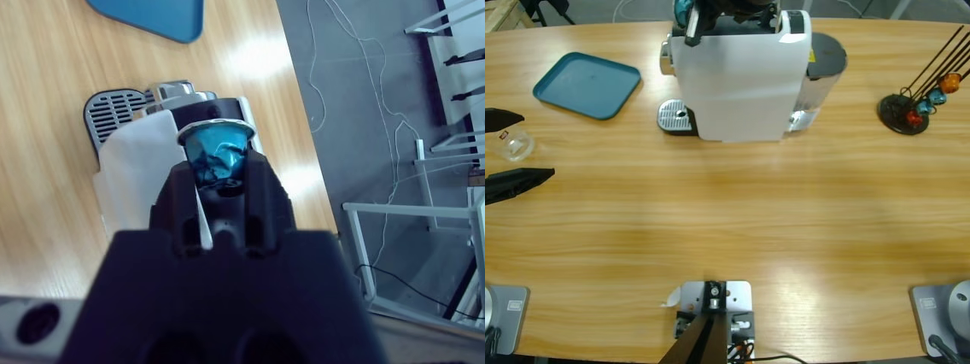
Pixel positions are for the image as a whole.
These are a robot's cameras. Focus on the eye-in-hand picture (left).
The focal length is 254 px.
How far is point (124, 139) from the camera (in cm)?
14.5
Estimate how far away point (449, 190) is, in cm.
288.8
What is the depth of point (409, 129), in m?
2.55
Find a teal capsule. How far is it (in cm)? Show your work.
Location: (217, 158)
Edges: (216, 119), (218, 185)
Apparent size = sqrt((218 - 216)**2 + (185 - 119)**2) = 66 px
Actual size ~ 2.9 cm
Depth = focal length * actual size / apparent size = 254 * 2.9 / 66 = 11.2 cm
